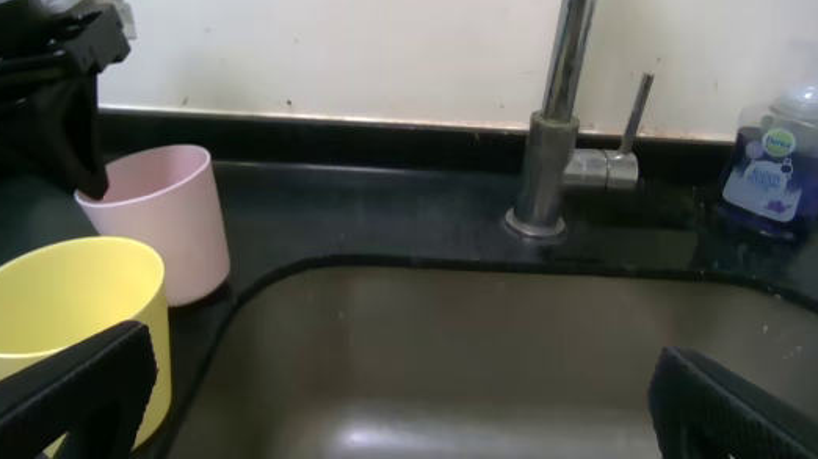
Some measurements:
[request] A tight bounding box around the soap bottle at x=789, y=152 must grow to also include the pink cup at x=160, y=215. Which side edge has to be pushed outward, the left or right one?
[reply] left
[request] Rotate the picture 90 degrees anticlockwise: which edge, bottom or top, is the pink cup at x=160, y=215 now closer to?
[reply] bottom
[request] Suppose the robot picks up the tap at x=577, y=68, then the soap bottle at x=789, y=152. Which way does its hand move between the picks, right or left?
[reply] right
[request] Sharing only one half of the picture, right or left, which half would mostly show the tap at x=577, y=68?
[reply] right
